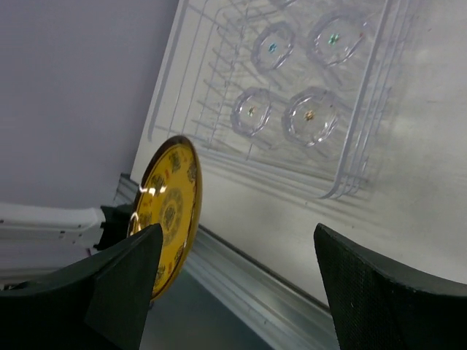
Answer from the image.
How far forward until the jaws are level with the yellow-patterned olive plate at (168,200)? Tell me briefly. Approx. 66 mm.
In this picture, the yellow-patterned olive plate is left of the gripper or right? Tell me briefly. The yellow-patterned olive plate? left.
